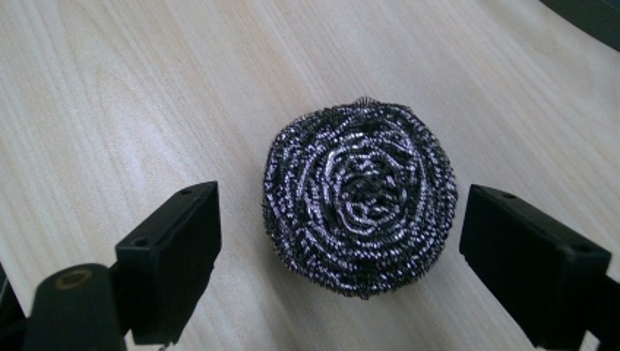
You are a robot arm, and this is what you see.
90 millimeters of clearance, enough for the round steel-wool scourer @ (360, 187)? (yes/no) yes
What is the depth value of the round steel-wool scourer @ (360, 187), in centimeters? The camera is separated from the round steel-wool scourer @ (360, 187) by 8.5 centimeters.
